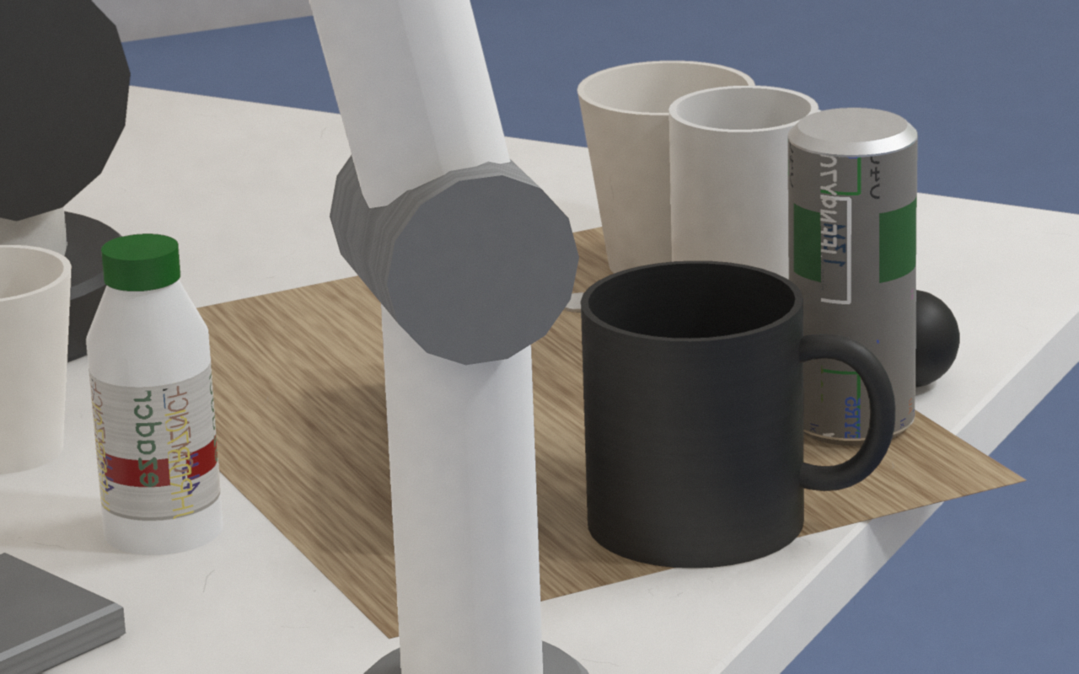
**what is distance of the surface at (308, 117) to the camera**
1.84 m

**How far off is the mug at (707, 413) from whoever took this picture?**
1.27 m

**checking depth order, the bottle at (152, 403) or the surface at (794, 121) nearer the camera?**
The bottle at (152, 403)

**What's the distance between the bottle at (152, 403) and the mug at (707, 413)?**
0.22 m

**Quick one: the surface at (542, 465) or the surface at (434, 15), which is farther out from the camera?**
The surface at (542, 465)

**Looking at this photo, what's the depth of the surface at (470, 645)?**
1.11 m

